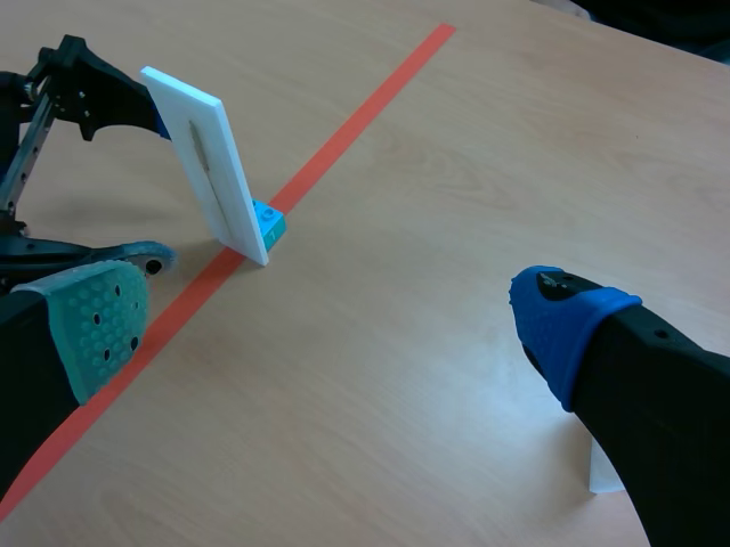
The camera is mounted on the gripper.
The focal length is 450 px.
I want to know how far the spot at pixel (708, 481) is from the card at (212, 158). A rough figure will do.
25cm.

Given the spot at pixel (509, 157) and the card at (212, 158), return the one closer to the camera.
The card at (212, 158).

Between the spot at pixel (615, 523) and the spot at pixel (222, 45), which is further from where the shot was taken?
The spot at pixel (222, 45).

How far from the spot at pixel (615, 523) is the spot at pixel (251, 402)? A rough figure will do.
23cm.

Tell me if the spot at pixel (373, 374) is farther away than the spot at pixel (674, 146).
Nope.

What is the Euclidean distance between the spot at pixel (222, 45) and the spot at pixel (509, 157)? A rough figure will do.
33cm.

